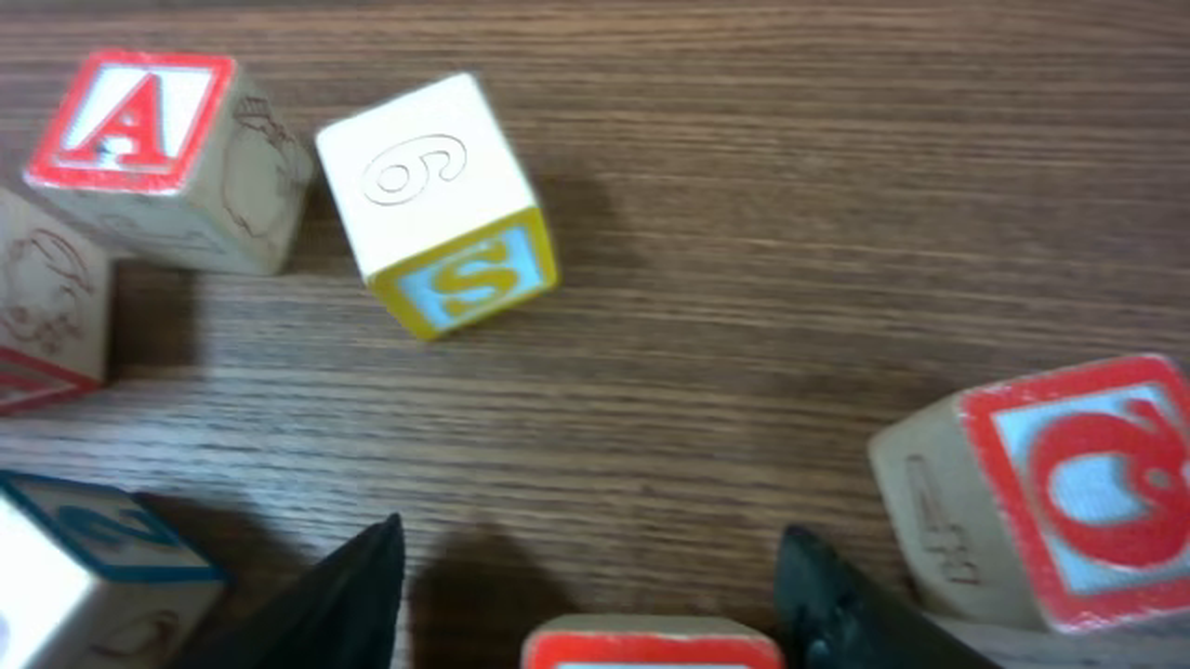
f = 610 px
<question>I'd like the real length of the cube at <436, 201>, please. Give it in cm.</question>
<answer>Approximately 4.1 cm.</answer>
